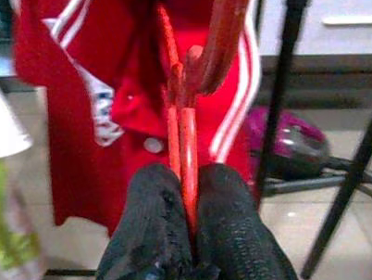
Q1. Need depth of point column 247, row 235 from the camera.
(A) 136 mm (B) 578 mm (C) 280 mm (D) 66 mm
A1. D

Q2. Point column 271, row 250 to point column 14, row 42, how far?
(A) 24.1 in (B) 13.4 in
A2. A

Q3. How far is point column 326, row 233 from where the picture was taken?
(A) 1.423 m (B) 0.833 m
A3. B

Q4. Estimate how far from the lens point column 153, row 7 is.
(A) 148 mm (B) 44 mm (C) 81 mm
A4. A

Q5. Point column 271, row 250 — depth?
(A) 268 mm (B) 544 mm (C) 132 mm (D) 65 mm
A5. D

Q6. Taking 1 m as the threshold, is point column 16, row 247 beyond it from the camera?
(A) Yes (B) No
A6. B

